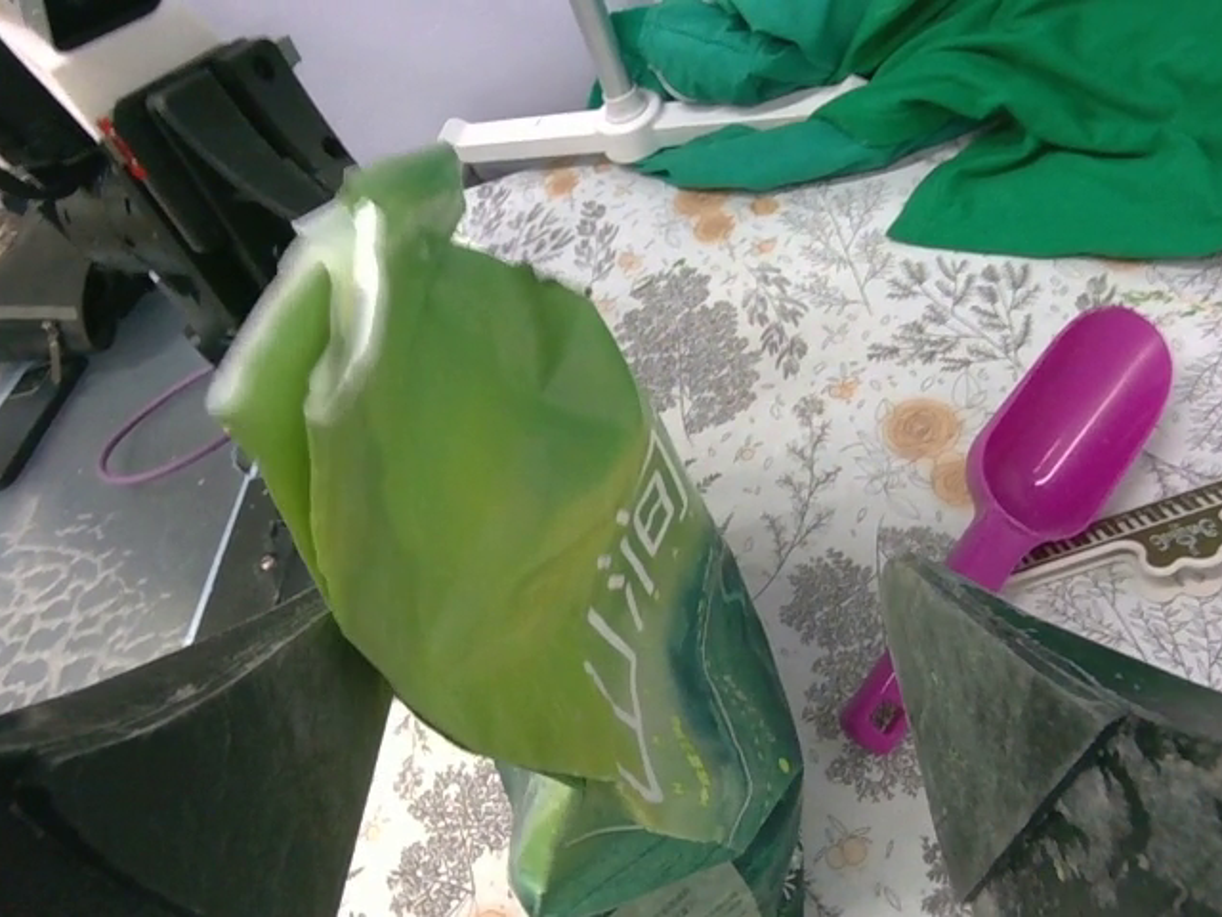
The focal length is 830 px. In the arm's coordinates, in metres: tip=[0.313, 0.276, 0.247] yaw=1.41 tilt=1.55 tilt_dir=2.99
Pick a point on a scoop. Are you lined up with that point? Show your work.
Scoop: at (1056, 447)
Where the gripper would land if it went straight down: (843, 868)
Offset right in the image ≈ 0.123 m
Offset up in the image ≈ 0.160 m
Image right, in the arm's axes = (cos(yaw), sin(yaw)) = (cos(1.41), sin(1.41)) = (0.160, 0.987)
Image up, in the arm's axes = (-sin(yaw), cos(yaw)) = (-0.987, 0.160)
Move = offset right · image right + offset up · image up = 0.123 · (0.160, 0.987) + 0.160 · (-0.987, 0.160) = (-0.138, 0.147) m
Target = tip + move = (0.313, 0.276) + (-0.138, 0.147) = (0.175, 0.423) m
Distance to move = √((-0.138)² + 0.147²) = 0.202 m
Lined up (within 0.02 m)? 0.202 ≥ 0.02, so no
